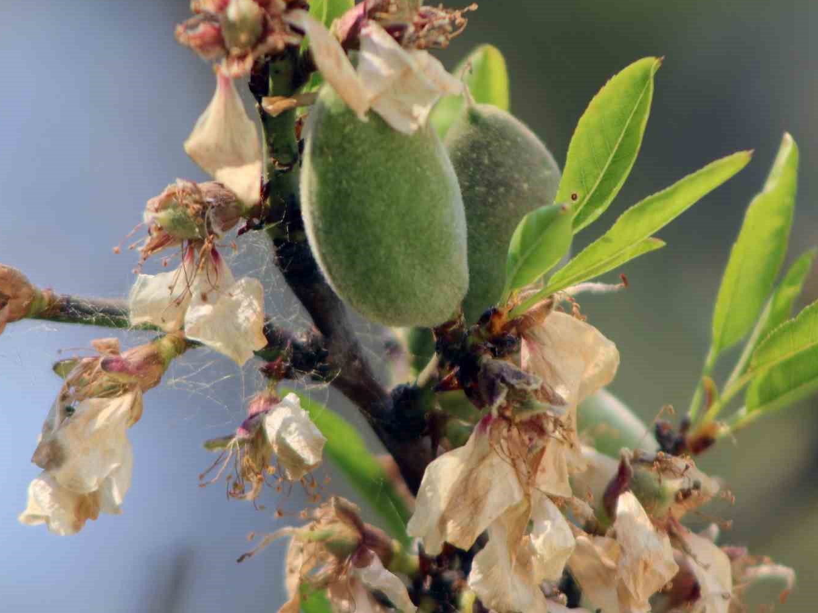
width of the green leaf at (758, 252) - 6 millimeters
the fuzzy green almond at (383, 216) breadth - 14 millimeters
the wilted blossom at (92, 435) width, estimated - 9 millimeters
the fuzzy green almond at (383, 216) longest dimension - 24 millimeters
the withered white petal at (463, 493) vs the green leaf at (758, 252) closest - the withered white petal
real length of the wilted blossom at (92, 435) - 20 millimeters
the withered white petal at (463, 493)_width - 8 millimeters
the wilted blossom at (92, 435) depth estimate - 142 millimeters
